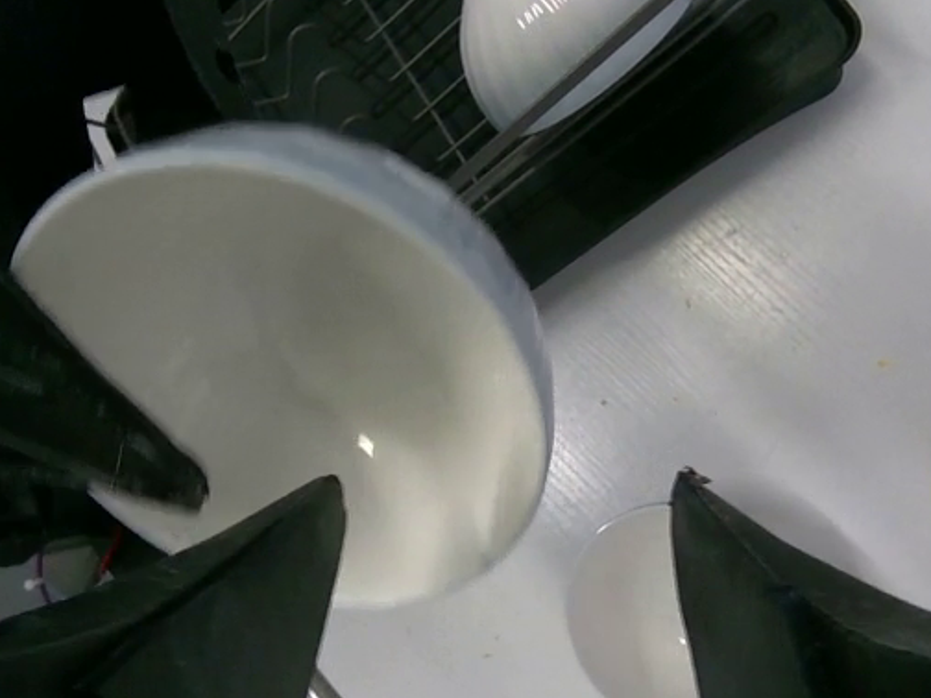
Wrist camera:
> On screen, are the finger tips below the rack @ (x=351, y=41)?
yes
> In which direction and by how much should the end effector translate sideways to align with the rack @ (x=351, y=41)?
left by 4.2 in
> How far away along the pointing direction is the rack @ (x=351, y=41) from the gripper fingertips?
14.5 in
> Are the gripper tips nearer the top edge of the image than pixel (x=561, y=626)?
yes
